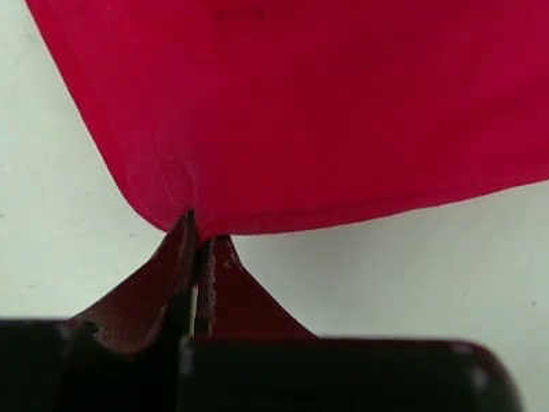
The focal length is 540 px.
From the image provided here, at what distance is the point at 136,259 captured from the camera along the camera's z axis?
213mm

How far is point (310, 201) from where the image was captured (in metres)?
0.205

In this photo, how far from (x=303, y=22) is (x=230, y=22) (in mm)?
25

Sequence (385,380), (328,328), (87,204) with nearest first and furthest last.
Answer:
(385,380), (87,204), (328,328)

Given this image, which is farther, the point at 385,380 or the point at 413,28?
the point at 413,28

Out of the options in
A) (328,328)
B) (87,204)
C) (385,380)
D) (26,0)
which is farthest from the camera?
(328,328)

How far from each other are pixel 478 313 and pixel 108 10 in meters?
0.183

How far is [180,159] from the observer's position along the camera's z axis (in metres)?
0.197

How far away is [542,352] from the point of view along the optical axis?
23.4 cm

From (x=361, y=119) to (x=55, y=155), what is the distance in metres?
0.113

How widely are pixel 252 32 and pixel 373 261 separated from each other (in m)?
0.099

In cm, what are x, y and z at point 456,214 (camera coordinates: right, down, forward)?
(6.8, 0.3, 20.9)

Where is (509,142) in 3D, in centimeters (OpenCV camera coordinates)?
(8.4, -2.3, 19.8)

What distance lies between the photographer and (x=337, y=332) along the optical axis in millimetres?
228

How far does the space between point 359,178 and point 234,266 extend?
0.341 feet

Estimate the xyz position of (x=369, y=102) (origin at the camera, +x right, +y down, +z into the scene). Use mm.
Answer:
(33, -36, 190)

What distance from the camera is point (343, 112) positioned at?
0.628 feet

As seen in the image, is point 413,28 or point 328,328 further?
point 328,328

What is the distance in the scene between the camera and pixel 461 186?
0.205m

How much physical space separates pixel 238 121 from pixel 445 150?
7.5cm

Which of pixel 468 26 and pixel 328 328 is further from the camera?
pixel 328 328

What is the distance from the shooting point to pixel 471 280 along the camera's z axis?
0.220 m

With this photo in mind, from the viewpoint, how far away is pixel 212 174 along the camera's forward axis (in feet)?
0.651
